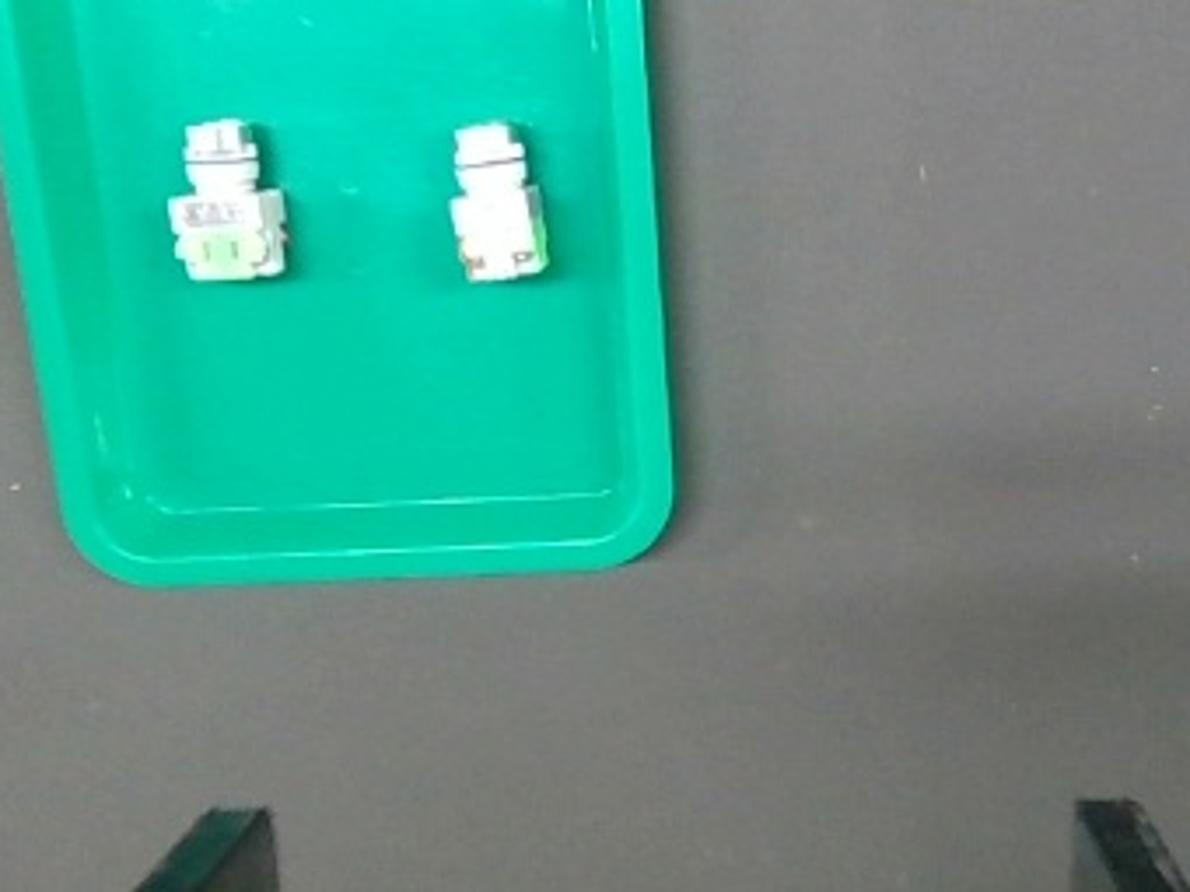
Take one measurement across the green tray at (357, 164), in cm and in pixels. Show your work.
True size ≈ 26.4 cm
Endpoints: (3, 187), (649, 146)
Size in the image = √((649 − 3)² + (187 − 146)²) = 647 px
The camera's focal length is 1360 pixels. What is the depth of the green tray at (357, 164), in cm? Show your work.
Depth = focal length × true size / size in the image = 1360 × 26.4 / 647 = 55.5 cm
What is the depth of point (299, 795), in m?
0.639
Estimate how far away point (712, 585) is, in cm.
61.2
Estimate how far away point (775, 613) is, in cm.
61.5
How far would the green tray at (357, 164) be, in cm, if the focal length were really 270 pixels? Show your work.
Depth = focal length × true size / size in the image = 270 × 26.4 / 647 = 11.0 cm
